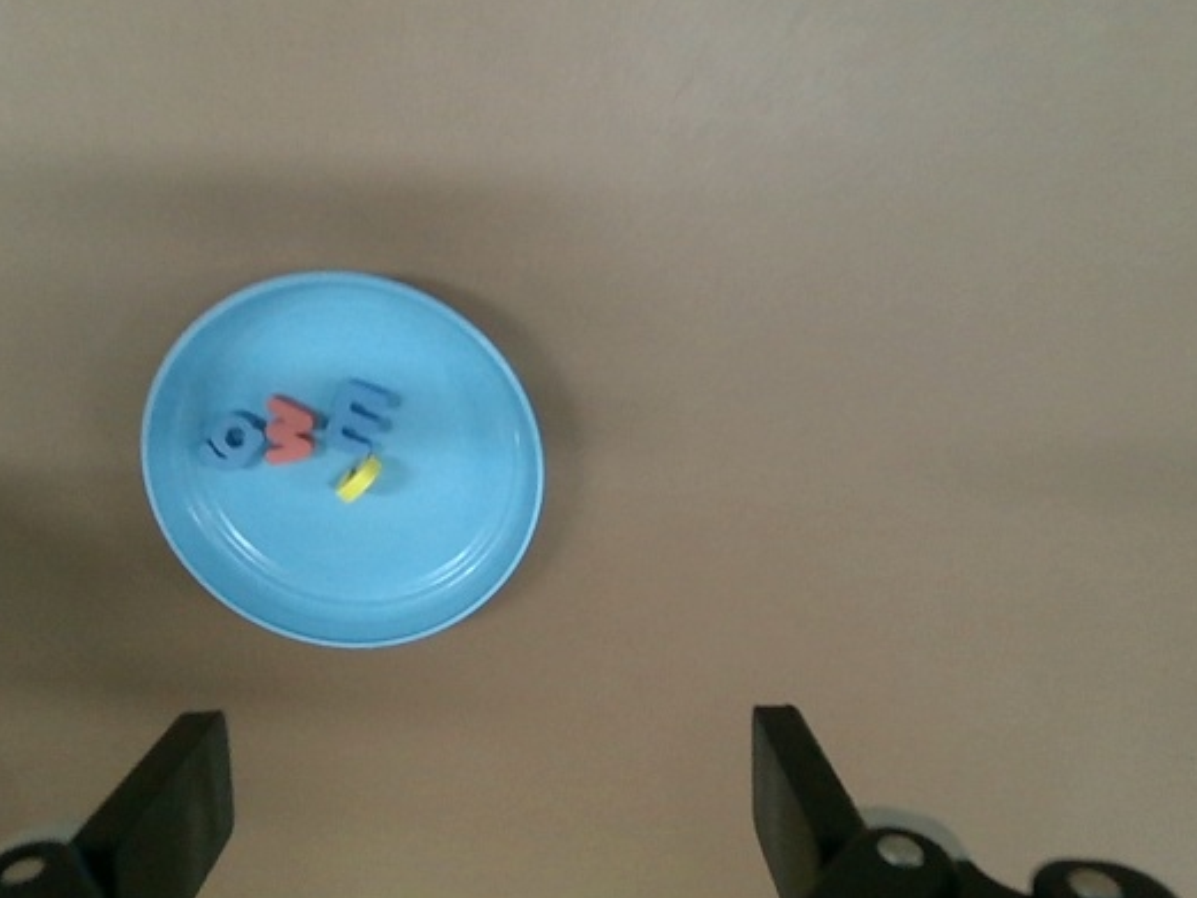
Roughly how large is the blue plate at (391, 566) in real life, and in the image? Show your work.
Real span ≈ 19.6 cm
Edge pixels: (143, 460), (543, 460)
Span in pixels = 543 - 143 = 400 px
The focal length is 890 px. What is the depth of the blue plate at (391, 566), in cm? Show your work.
Depth = focal length × real span / span in pixels = 890 × 19.6 / 400 = 43.6 cm
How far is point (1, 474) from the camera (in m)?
0.467
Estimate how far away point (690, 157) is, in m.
0.413
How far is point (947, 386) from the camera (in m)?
0.442
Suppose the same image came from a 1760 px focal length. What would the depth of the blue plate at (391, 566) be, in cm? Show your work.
Depth = focal length × real span / span in pixels = 1760 × 19.6 / 400 = 86.2 cm
